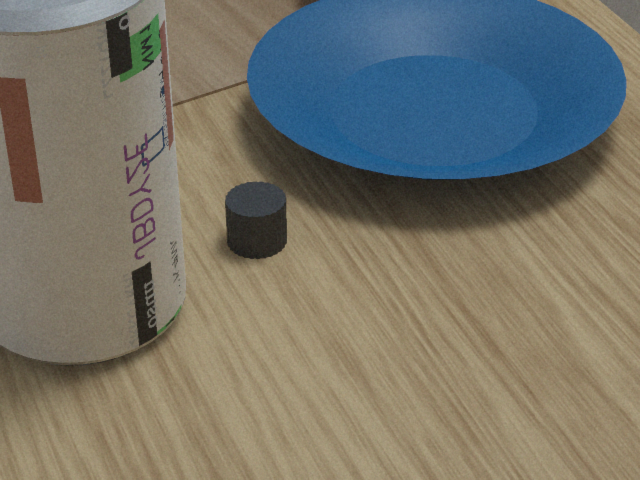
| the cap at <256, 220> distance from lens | 0.486 m. |
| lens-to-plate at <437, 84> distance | 0.576 m. |
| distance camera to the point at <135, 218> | 0.427 m. |
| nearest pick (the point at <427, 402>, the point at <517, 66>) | The point at <427, 402>. |
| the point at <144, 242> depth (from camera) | 0.434 m. |
